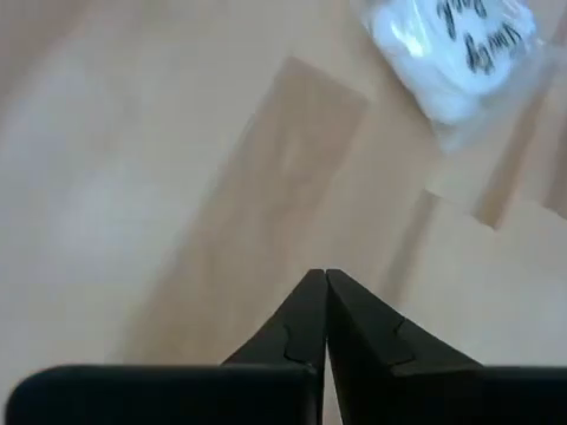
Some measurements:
does the camera sit more than 100 mm from pixel (552, 276)
A) Yes
B) No
=> A
Out of pixel (344, 365) and pixel (79, 321), which one is the farther away?
A) pixel (79, 321)
B) pixel (344, 365)
=> A
Can you tell if pixel (207, 85) is more than 300 mm away from the camera?
A) Yes
B) No
=> B
Give me the direct distance from pixel (552, 276) to pixel (207, 85).
A) 211 mm
B) 299 mm
=> A
is the camera less than 120 mm away from pixel (79, 207)
A) Yes
B) No
=> B
Compute the norm of the vector from pixel (344, 365) to pixel (79, 321).
A) 560 mm
B) 1165 mm
C) 129 mm
D) 269 mm
=> C
